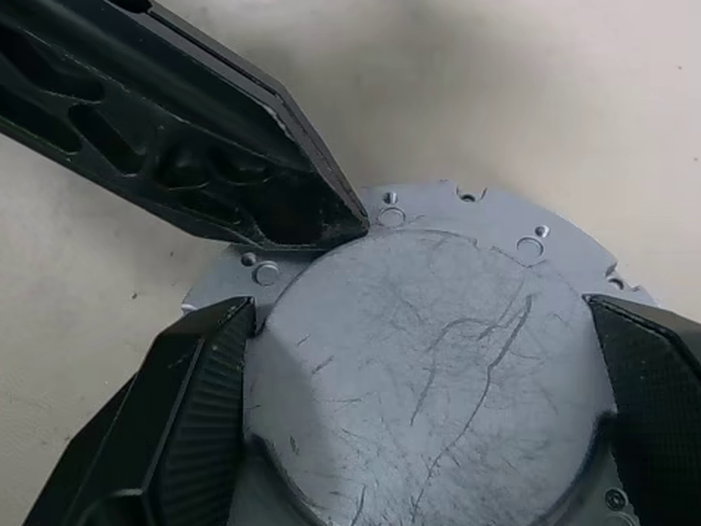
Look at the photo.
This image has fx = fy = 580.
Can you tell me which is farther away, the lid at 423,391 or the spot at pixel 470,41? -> spot at pixel 470,41
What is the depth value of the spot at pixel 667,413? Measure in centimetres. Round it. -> 7
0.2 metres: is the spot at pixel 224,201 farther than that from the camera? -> no
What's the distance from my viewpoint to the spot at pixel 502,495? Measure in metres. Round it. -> 0.08
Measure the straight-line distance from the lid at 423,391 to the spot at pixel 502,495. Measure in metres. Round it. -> 0.02
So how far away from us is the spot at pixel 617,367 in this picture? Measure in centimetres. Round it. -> 9
